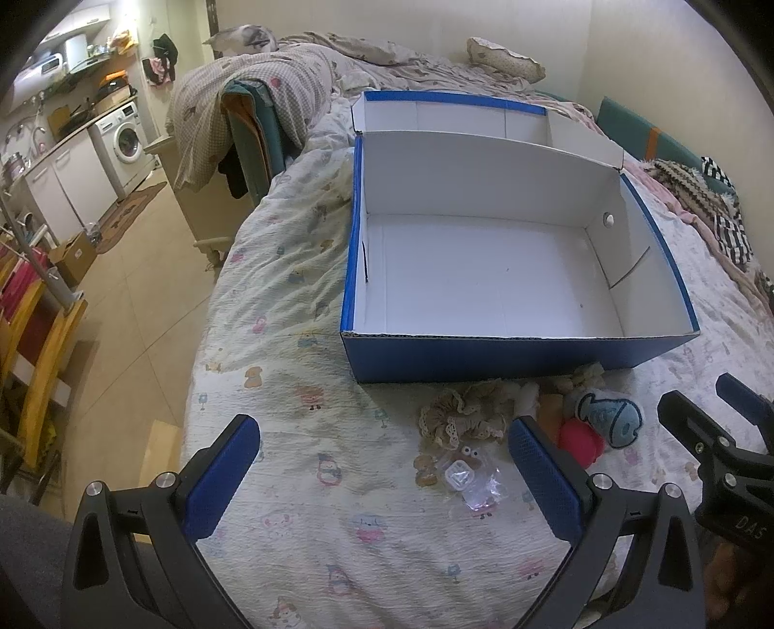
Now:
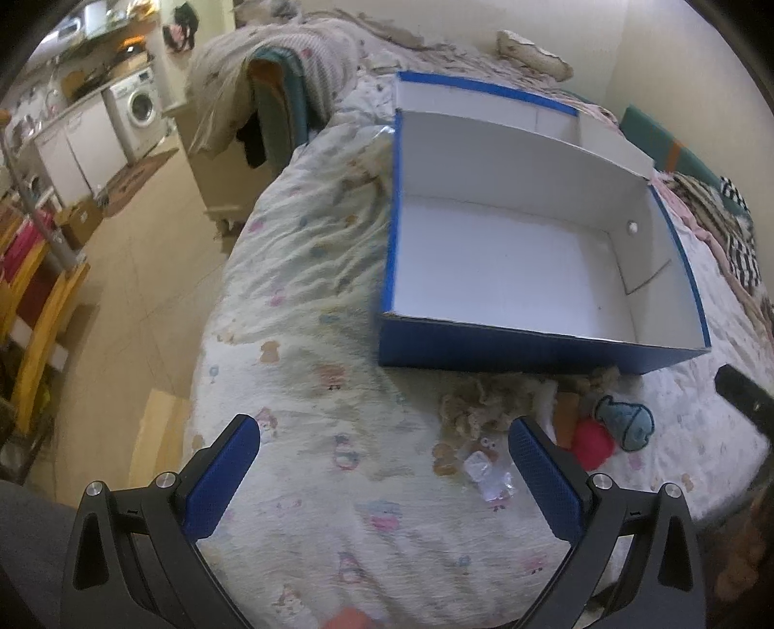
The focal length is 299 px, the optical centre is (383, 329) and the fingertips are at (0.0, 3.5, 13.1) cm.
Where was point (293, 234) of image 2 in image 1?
[272, 262]
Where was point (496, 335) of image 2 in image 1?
[467, 344]
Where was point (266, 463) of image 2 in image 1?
[254, 483]
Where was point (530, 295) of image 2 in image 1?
[508, 301]
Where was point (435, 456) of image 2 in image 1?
[417, 467]
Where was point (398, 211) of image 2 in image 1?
[358, 234]
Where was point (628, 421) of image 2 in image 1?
[613, 417]
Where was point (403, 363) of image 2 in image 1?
[379, 379]
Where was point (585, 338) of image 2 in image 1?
[561, 339]
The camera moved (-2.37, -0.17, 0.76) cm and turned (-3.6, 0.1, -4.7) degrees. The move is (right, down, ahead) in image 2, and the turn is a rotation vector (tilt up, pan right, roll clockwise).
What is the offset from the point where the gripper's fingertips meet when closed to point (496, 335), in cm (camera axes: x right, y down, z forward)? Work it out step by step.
Match in image 1: (467, 344)
Lens distortion: too large to triangulate
Estimated depth ≈ 16.8 cm
Right of the camera ≈ 6.7 cm
Down from the camera ≈ 0.3 cm
From the fingertips = (right, down, depth) − fingertips = (6.7, 0.3, 16.8) − (0.0, 3.5, 13.1) = (6.7, -3.2, 3.7) cm
If I closed now, would that point be between the fingertips? no
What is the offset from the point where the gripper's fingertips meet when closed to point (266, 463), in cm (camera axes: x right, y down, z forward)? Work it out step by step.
Match in image 1: (254, 483)
Lens distortion: too large to triangulate
Estimated depth ≈ 20.4 cm
Right of the camera ≈ -9.2 cm
Down from the camera ≈ 10.5 cm
From the fingertips = (right, down, depth) − fingertips = (-9.2, 10.5, 20.4) − (0.0, 3.5, 13.1) = (-9.2, 7.0, 7.3) cm
If I closed now, would that point be between the fingertips? no
